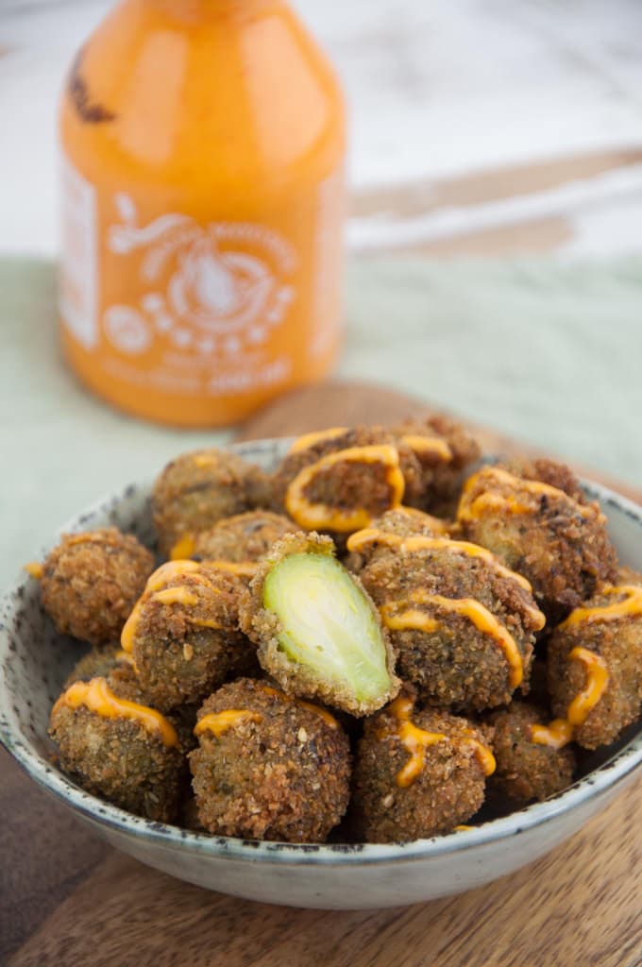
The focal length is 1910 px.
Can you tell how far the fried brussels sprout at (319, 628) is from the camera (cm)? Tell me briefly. Estimated at 36.9 cm.
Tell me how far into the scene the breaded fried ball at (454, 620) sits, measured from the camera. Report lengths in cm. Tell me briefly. Looks like 37.7 cm.
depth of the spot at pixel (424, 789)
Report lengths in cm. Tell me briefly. Somewhere near 37.2 cm.
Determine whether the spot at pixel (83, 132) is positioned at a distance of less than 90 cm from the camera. Yes.
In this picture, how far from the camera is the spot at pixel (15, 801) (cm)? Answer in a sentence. That's 42.6 cm.
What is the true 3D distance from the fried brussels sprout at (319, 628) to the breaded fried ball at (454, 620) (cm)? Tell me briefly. roughly 2.8 cm
